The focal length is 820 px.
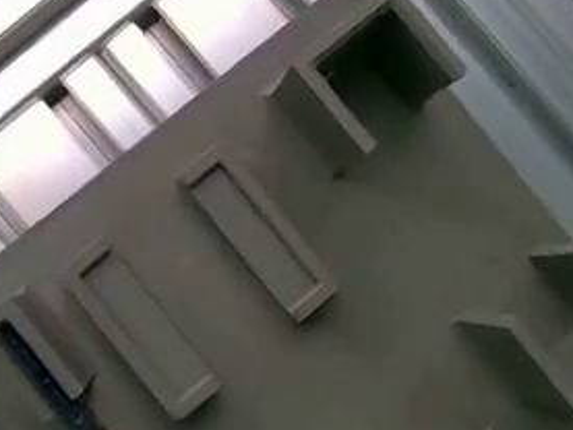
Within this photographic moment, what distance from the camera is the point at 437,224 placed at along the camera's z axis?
27.1 centimetres

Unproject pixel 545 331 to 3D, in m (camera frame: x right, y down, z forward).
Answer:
(0.081, 0.037, 0.274)

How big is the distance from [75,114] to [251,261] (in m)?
0.077

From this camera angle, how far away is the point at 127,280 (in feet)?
0.806

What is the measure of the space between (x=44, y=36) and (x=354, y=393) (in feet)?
0.502

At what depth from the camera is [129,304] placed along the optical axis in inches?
9.64

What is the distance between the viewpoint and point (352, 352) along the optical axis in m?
0.264

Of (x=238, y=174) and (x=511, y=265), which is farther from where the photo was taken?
(x=511, y=265)

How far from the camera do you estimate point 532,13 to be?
28.9cm

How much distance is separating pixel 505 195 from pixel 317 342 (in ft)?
0.253

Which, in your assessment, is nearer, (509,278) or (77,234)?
(77,234)

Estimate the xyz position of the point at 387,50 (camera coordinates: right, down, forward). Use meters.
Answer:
(0.030, -0.049, 0.255)

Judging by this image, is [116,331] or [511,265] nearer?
[116,331]

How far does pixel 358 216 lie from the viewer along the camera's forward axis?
0.268 meters

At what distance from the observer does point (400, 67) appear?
0.842 feet

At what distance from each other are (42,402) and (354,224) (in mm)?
112

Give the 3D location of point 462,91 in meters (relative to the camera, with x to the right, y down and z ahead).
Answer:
(0.057, -0.040, 0.282)

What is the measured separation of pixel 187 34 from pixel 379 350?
0.393 ft

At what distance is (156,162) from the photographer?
0.258 metres

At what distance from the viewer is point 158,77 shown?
10.49 inches

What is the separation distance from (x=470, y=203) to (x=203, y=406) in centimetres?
10.7
